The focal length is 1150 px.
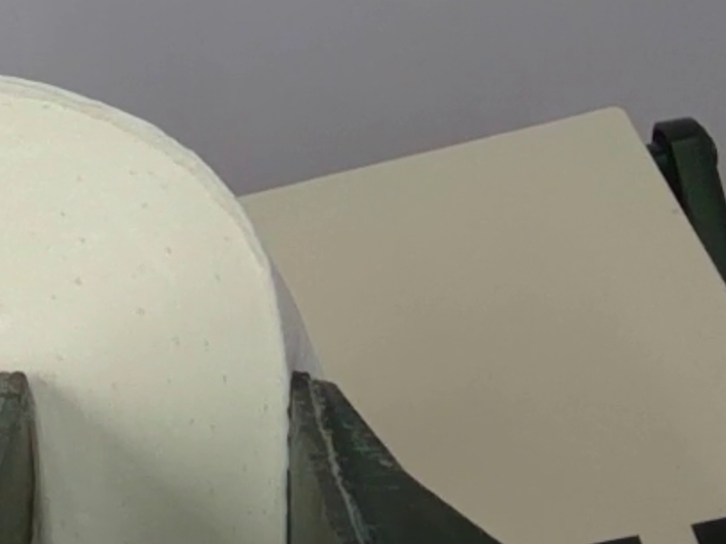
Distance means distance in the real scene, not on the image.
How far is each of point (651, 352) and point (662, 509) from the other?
49 millimetres

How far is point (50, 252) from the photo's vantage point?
0.138 meters

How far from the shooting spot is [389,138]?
1.861 ft

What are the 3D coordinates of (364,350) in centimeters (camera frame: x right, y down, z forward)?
(-0.1, 2.3, 34.3)

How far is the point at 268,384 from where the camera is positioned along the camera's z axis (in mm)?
136

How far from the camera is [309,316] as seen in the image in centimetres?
35.7

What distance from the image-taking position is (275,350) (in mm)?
137

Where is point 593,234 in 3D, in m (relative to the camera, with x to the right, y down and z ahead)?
(0.066, -0.011, 0.362)

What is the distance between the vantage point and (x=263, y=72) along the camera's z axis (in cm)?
52.8

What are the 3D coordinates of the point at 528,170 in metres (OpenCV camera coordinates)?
(0.051, -0.033, 0.387)

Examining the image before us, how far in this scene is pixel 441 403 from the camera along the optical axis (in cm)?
32.5

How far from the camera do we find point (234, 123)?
0.542 m

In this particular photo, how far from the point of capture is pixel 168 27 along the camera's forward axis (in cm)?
50.4
